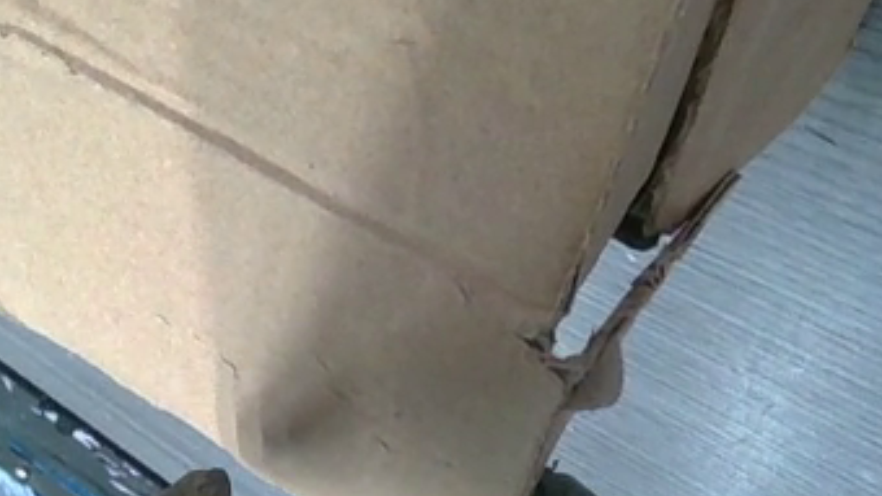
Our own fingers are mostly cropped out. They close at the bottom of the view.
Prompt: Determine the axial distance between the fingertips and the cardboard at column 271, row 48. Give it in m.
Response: 0.005 m.

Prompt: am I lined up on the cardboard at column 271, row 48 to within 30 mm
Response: Nope.

